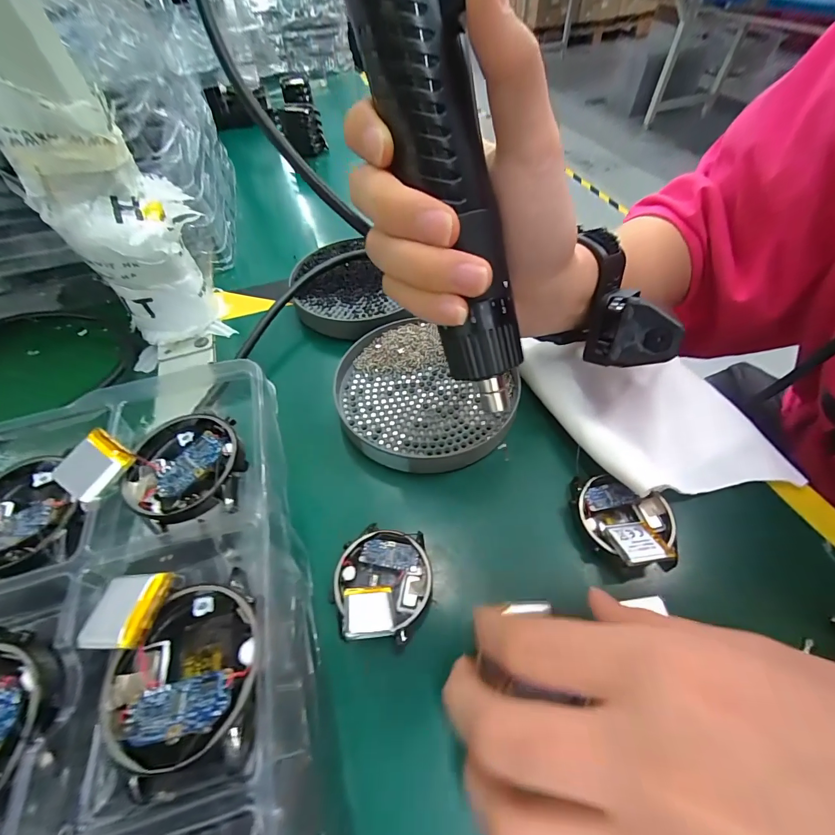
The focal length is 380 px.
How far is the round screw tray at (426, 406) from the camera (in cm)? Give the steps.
Endpoints: (333, 393), (521, 393)
Real span ≈ 11.9 cm
Span in pixels = 521 − 333 = 188 px
Depth = focal length × real span / span in pixels = 380 × 11.9 / 188 = 24.1 cm
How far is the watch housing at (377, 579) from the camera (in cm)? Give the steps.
Endpoints: (376, 527), (376, 638)
Real span ≈ 5.1 cm
Span in pixels = 638 − 527 = 111 px
Depth = focal length × real span / span in pixels = 380 × 5.1 / 111 = 17.5 cm
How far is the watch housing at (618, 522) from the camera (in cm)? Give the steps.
Endpoints: (579, 522), (675, 522)
Real span ≈ 4.8 cm
Span in pixels = 675 − 579 = 96 px
Depth = focal length × real span / span in pixels = 380 × 4.8 / 96 = 19.0 cm
